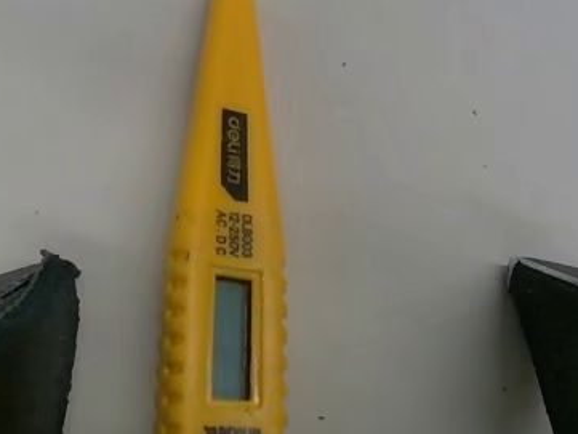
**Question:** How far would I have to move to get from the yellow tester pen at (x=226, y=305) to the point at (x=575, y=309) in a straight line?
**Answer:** Approximately 46 mm

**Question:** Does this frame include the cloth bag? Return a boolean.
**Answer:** False

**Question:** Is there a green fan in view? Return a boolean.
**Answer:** False

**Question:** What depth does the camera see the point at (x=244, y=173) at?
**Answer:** Approximately 92 mm

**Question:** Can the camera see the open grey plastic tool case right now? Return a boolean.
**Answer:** False

